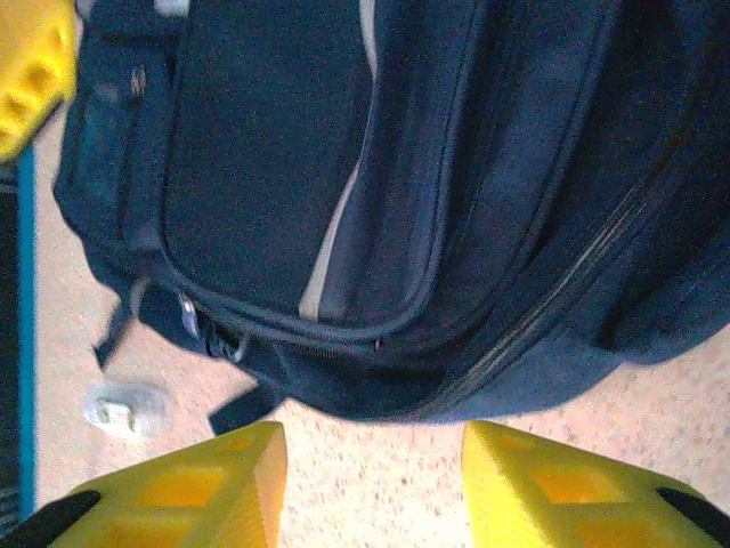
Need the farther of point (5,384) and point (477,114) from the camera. Point (5,384).
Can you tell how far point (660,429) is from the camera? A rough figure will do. Approximately 18 centimeters.
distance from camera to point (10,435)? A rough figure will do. Approximately 62 centimeters.
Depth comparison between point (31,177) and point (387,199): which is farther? Point (31,177).
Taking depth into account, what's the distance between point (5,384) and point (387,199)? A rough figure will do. Approximately 70 centimeters.
